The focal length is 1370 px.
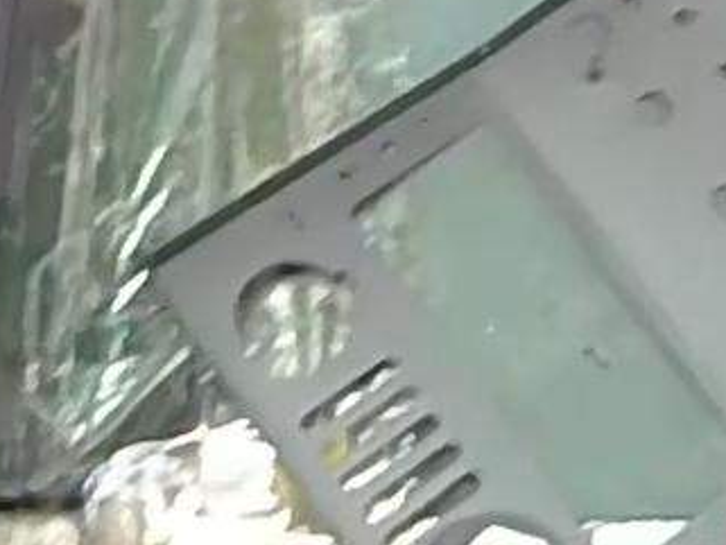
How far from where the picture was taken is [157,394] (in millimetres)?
374

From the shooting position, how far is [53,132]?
15.36 inches

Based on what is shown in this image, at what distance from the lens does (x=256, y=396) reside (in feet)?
1.177

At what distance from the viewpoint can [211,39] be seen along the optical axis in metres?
0.398

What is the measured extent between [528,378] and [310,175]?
0.263ft

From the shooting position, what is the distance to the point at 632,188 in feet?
1.244

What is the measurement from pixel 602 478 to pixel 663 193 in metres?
0.081

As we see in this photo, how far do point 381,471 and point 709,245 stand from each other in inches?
4.30

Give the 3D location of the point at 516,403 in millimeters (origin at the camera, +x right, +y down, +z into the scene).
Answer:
(40, 34, 362)

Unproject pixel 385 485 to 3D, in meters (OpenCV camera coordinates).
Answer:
(0.006, 0.053, 0.352)

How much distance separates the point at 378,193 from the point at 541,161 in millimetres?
47

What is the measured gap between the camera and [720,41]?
387 mm

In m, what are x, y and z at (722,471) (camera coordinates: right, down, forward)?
(0.094, 0.052, 0.360)

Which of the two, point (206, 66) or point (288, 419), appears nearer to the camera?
point (288, 419)

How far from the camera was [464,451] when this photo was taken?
355mm

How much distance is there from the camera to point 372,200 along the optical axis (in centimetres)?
37.6

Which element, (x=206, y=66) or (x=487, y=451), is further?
(x=206, y=66)

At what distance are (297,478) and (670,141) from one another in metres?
0.138

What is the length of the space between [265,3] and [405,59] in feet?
0.149

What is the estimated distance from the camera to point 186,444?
0.374m
